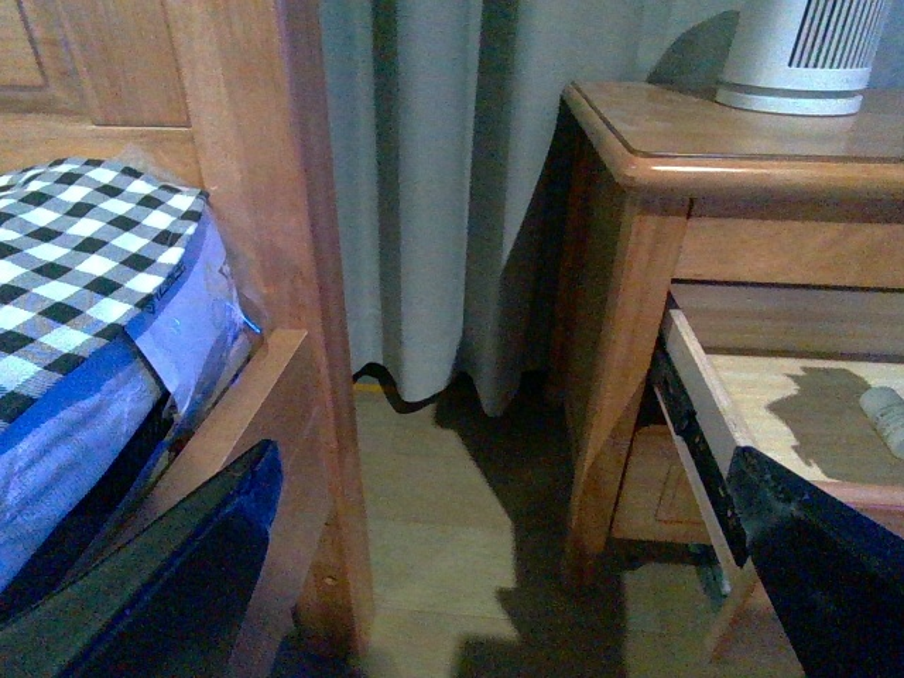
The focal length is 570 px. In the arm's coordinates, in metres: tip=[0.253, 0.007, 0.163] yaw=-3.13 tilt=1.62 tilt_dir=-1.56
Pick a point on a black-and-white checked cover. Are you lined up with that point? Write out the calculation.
Black-and-white checked cover: pixel (86, 270)
Where the gripper would land, going straight down: below the picture
Error right in the picture ≈ -0.163 m
Error up in the picture ≈ 0.149 m
Picture right, in the arm's axes = (cos(yaw), sin(yaw)) = (cos(-3.13), sin(-3.13)) = (-1.000, -0.012)
Picture up, in the arm's axes = (-sin(yaw), cos(yaw)) = (0.012, -1.000)
Move = error right × picture right + error up × picture up = -0.163 × (-1.000, -0.012) + 0.149 × (0.012, -1.000) = (0.165, -0.147) m
Target = tip + move = (0.253, 0.007) + (0.165, -0.147) = (0.418, -0.140) m
Distance to move = √(0.165² + (-0.147)²) = 0.221 m
Lined up (within 0.02 m)? 0.221 ≥ 0.02, so no
